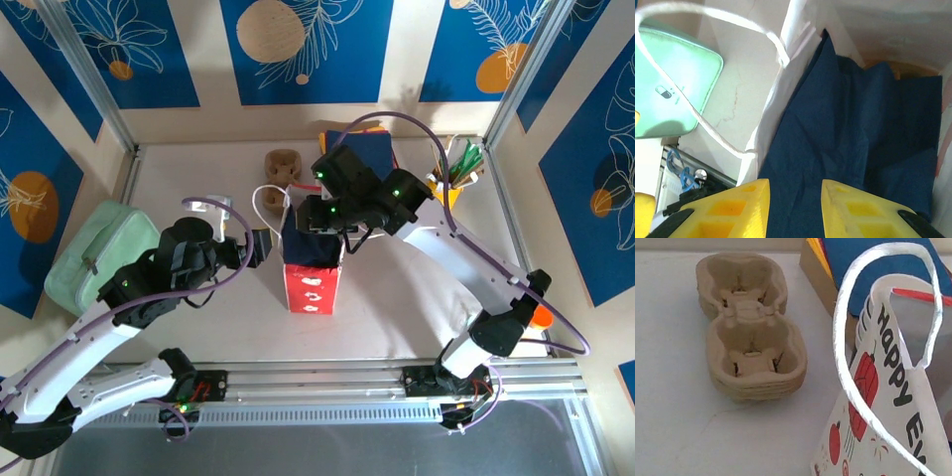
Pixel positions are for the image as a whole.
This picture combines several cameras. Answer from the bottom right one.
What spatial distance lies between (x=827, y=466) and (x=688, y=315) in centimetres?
30.8

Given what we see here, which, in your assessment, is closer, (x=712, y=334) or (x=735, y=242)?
(x=712, y=334)

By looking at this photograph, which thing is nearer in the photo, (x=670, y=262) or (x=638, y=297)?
(x=638, y=297)

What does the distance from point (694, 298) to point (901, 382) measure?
1.403 feet

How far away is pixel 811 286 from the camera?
2.045 feet

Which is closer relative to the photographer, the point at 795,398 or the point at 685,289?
the point at 795,398

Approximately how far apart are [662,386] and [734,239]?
0.995 feet

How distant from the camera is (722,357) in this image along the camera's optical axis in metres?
0.423

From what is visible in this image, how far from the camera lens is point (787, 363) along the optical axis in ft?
1.474

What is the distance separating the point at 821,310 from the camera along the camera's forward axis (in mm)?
591

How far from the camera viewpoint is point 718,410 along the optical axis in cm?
45.7

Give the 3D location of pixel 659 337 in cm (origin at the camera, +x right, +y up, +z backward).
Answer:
(-16.5, 2.2, -51.5)

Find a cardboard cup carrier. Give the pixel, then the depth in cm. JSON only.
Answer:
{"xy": [749, 322], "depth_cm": 46.0}

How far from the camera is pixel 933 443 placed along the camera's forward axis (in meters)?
0.164

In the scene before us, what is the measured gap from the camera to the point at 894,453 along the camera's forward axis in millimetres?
198

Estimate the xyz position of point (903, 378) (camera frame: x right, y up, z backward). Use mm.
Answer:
(58, -11, -195)

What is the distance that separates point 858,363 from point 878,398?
4.0 centimetres

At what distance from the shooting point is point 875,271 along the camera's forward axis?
22.24 inches
